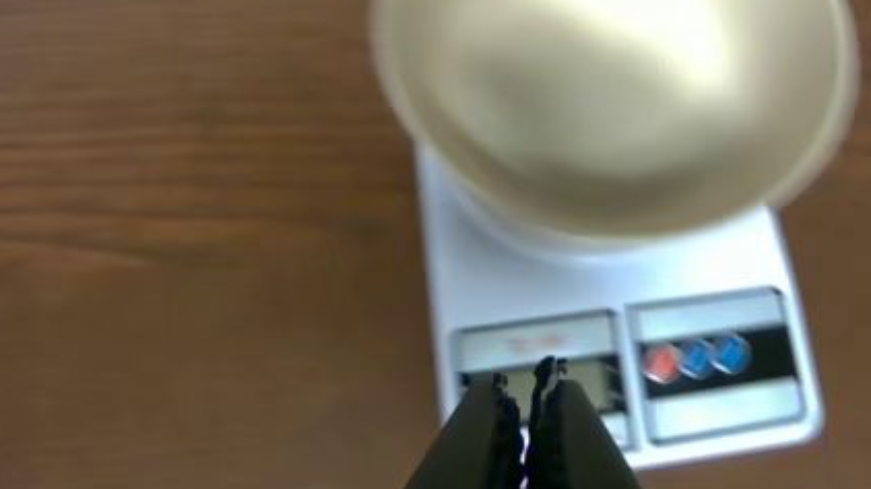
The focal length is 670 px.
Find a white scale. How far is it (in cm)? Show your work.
Position in the image: (669, 316)
Opposite edges: (430, 293), (812, 357)
Span in the image = √((812 - 430)² + (357 - 293)²) = 387 px
Physical span ≈ 16.0 cm
Depth = focal length × physical span / span in the image = 670 × 16.0 / 387 = 27.7 cm
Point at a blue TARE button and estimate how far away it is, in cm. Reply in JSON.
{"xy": [733, 357], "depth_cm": 27.4}
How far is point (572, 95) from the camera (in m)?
0.29
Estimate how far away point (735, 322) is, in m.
0.28
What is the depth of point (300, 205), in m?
0.30
